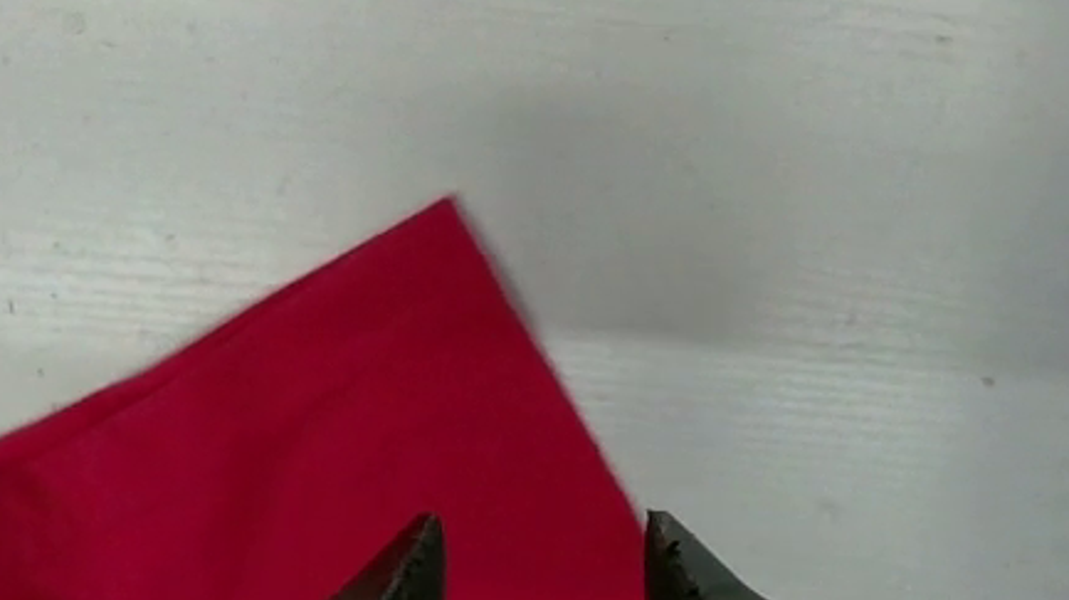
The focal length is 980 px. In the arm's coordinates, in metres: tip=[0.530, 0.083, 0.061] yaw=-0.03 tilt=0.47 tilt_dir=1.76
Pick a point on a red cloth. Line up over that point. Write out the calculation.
Red cloth: pixel (95, 559)
Going straight down, the gripper lands at: (575, 386)
Gap right in the picture ≈ -0.111 m
Gap up in the picture ≈ -0.048 m
Picture right, in the arm's axes = (cos(yaw), sin(yaw)) = (cos(-0.03), sin(-0.03)) = (1.000, -0.030)
Picture up, in the arm's axes = (-sin(yaw), cos(yaw)) = (0.030, 1.000)
Move = gap right * picture right + gap up * picture up = -0.111 * (1.000, -0.030) + (-0.048) * (0.030, 1.000) = (-0.112, -0.045) m
Target = tip + move = (0.530, 0.083) + (-0.112, -0.045) = (0.418, 0.038) m
Length of the move = sqrt((-0.112)^2 + (-0.045)^2) = 0.121 m
Lined up before the move (within 0.02 m)? 0.121 >= 0.02, so no
